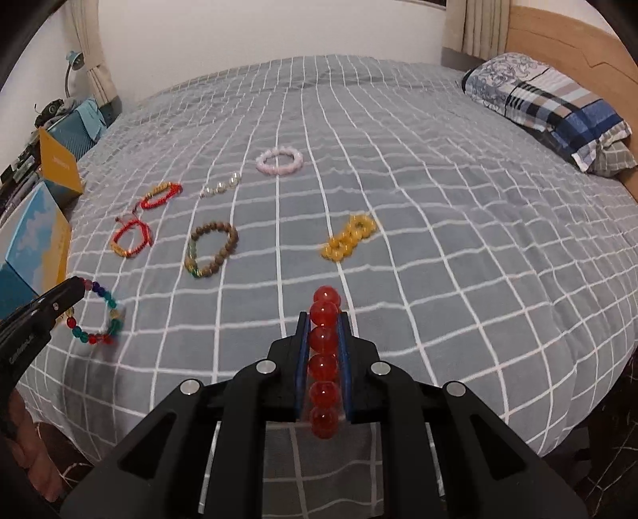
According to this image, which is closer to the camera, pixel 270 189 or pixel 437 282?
pixel 437 282

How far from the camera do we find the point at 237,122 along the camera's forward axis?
486 mm

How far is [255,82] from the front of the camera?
0.727 meters

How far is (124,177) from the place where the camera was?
0.349 m

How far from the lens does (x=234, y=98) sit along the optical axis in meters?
0.658

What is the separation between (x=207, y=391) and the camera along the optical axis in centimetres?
6.2

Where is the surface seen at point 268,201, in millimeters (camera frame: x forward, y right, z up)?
(256, -62, 64)

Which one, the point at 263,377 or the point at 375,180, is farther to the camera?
the point at 375,180

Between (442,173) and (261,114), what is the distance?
448mm

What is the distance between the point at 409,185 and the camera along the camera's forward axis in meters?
0.273

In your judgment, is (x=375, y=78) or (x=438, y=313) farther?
(x=375, y=78)

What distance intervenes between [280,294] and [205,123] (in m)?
0.599

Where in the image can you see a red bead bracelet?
(324, 363)

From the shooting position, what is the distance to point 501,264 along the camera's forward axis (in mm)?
189

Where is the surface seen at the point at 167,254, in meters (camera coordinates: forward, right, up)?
(0.217, -0.164, 0.006)

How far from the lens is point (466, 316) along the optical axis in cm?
16.1

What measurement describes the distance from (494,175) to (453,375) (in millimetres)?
298

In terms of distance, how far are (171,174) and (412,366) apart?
0.409 m
